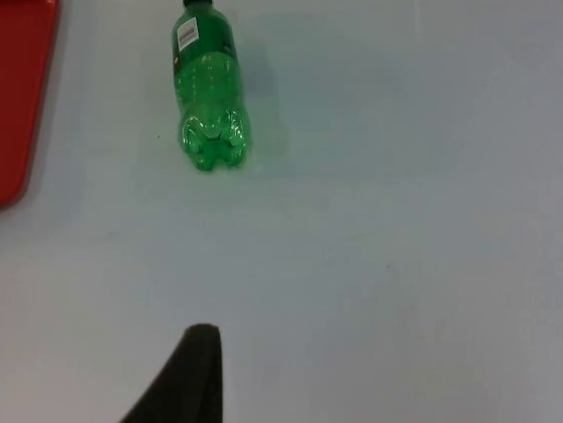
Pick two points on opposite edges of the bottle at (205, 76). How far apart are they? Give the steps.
True size ≈ 6.1 cm
Endpoints: (174, 80), (239, 73)
Size in the image = √((239 - 174)² + (80 - 73)²) = 65 px
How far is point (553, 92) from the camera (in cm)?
56.4
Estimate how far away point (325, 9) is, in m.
0.69
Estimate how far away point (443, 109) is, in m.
0.56
